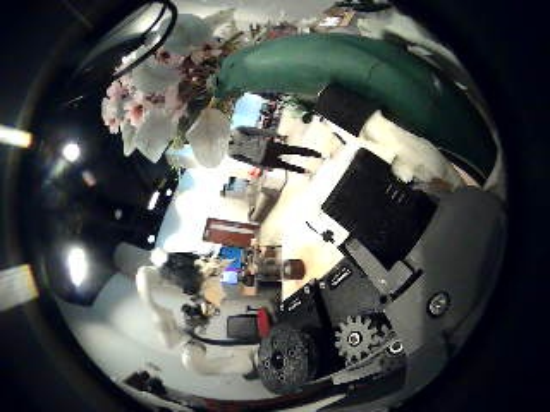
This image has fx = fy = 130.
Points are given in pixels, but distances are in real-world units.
* **pixel 262,313 ↔ pixel 189,199 distance:** 4.0 m
* **pixel 250,212/pixel 236,172 farther from lens:** Pixel 250,212
* **pixel 213,220 distance from lens:** 4.2 m
